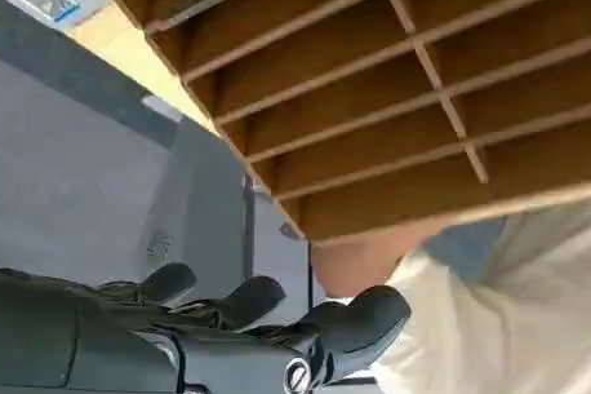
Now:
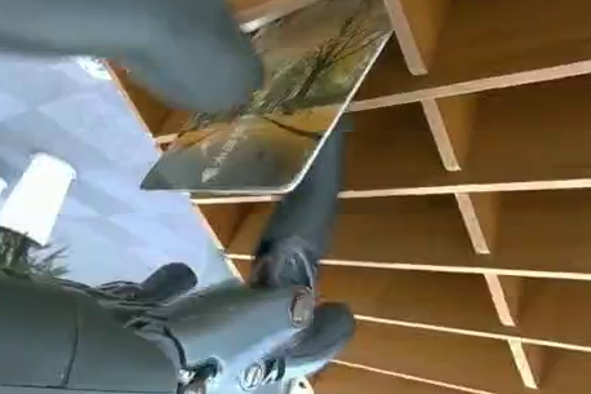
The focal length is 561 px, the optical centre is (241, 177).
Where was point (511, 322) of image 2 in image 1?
[438, 81]
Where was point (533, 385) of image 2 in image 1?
[463, 133]
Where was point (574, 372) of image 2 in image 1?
[486, 113]
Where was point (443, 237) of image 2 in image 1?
[380, 35]
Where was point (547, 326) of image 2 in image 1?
[462, 74]
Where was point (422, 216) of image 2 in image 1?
[361, 30]
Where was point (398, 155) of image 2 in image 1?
out of view
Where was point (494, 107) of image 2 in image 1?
out of view
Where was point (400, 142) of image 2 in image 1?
out of view
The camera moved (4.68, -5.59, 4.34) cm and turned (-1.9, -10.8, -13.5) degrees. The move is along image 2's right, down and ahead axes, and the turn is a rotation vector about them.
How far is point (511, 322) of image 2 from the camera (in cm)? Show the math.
Match in image 1: (438, 81)
Lens distortion: small
With the camera's turn undone = (438, 81) rotated by (1.9, 10.8, 13.5) degrees = (589, 119)
Parallax in y = 119 - 322 = -203 px
Pixels from centre = 119 - 177 = -58 px
Depth = (focal length × move down - pixels from centre × move ahead) / parallax = (561 × (-5.59) - (-58) × 4.34) / (-203) = (-3135.99 - (-251.72)) / (-203) = -2884.27 / (-203) = 14.2 cm
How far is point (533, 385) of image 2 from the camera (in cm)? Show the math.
Match in image 1: (463, 133)
Lens distortion: small
With the camera's turn undone = (463, 133) rotated by (1.9, 10.8, 13.5) degrees = (604, 181)
Parallax in y = 181 - 385 = -204 px
Pixels from centre = 181 - 177 = 4 px
Depth = (focal length × move down - pixels from centre × move ahead) / parallax = (561 × (-5.59) - 4 × 4.34) / (-204) = (-3135.99 - 17.36) / (-204) = -3153.35 / (-204) = 15.5 cm
